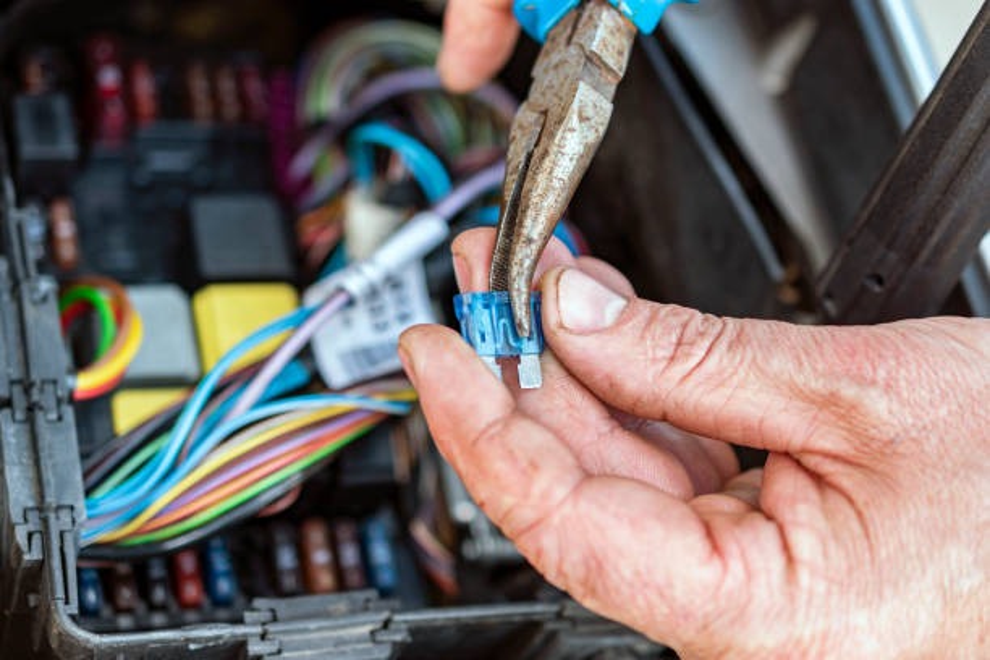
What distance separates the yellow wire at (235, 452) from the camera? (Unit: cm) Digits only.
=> 50.2
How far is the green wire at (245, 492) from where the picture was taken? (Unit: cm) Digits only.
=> 50.3
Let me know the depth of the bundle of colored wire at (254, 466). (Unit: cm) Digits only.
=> 50.5
